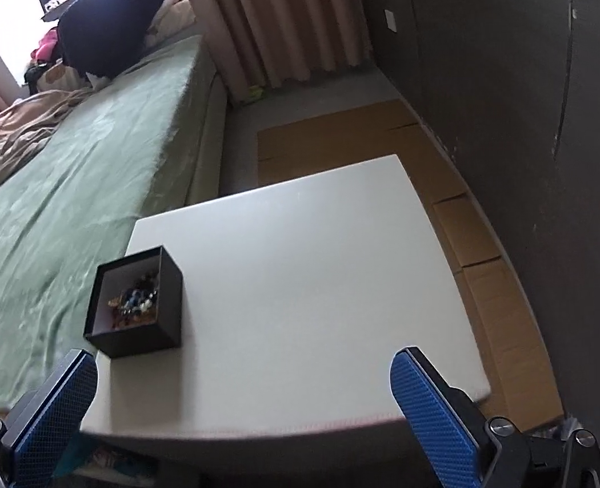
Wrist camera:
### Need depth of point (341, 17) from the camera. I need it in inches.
58.1 in from the camera.

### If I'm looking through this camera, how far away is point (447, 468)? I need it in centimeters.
7.1 cm.

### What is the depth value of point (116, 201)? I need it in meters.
It's about 0.623 m away.

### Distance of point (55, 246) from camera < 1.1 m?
Yes.

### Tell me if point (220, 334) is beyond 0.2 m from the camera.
Yes.

